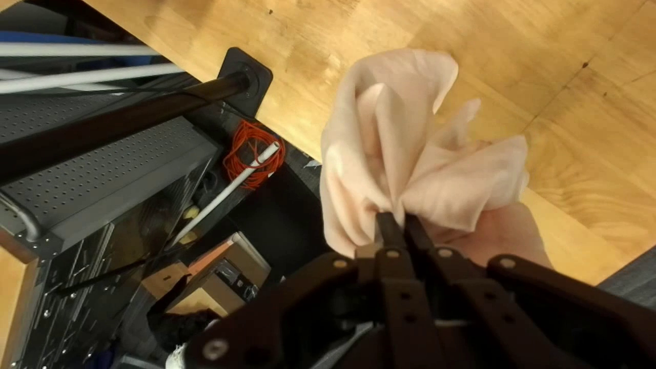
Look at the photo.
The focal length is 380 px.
<question>what is distance of the spot at [244, 307] to the camera
Use a full sentence.</question>
<answer>Relative to the camera, the spot at [244, 307] sits at a depth of 3.9 inches.</answer>
<question>Roughly how far is the spot at [495, 196] from the spot at [139, 91] in the actual scene? Use a full sentence.</question>
<answer>The spot at [495, 196] and the spot at [139, 91] are 53.0 inches apart.</answer>
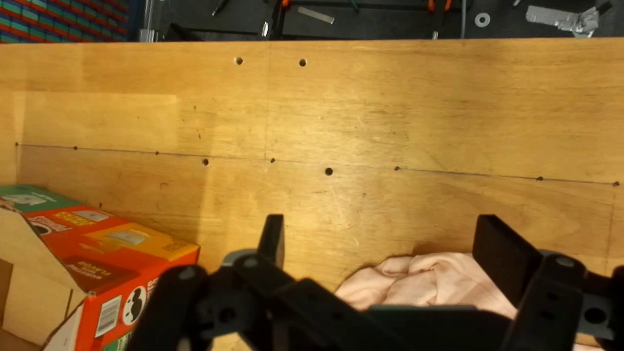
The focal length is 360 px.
<question>what is distance of the spot at [211, 245] to the camera
Use a full sentence.</question>
<answer>Relative to the camera, the spot at [211, 245] sits at a depth of 18.1 inches.</answer>
<question>Roughly how far is the spot at [211, 245] from the spot at [403, 313] in the actual scene? Use a full sentence.</question>
<answer>The spot at [211, 245] and the spot at [403, 313] are 15.7 inches apart.</answer>
